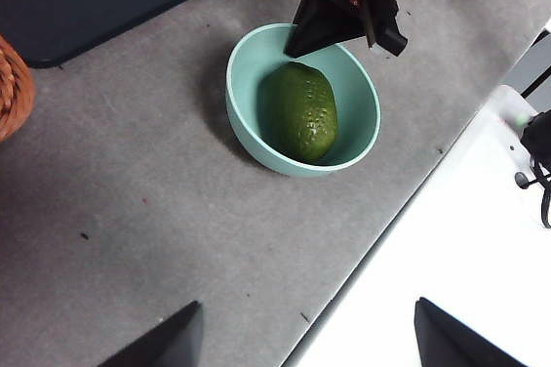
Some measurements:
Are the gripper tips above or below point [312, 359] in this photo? above
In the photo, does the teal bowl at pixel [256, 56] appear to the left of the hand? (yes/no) yes
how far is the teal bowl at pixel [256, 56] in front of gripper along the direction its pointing 9.9 inches
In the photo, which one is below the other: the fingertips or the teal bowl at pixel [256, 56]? the fingertips
